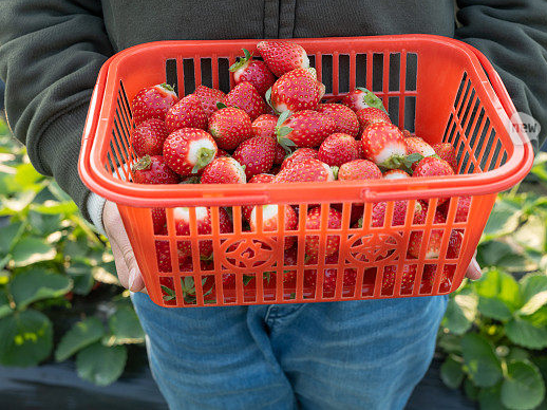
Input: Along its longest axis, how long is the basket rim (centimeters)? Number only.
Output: 33.0
